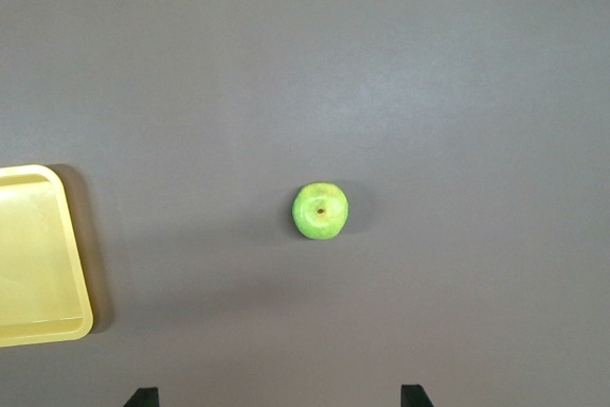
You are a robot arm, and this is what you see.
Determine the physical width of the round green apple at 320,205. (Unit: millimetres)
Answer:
72mm or so.
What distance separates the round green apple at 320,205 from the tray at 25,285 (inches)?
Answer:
Somewhere around 19in.
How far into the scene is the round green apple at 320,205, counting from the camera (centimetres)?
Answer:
That's 54cm.
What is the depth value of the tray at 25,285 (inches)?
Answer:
Depth: 25in.
